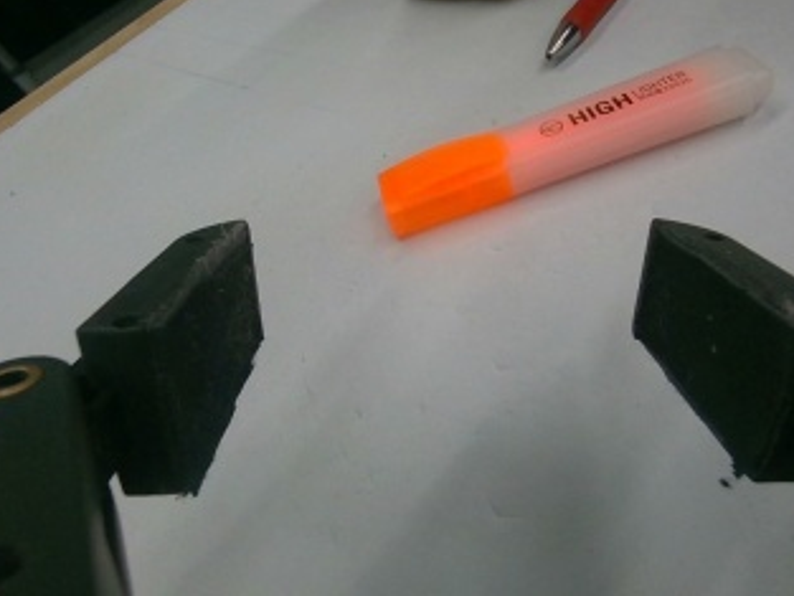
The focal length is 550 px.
> If the highlighter located at (706, 90) and the red pen located at (556, 51) swapped places, which way would the highlighter located at (706, 90) have to move across the image, right or left?
Left.
> If a vertical crop line were drawn between the highlighter located at (706, 90) and the red pen located at (556, 51), which side, right or left, should you keep to retain the highlighter located at (706, 90)?
Right.
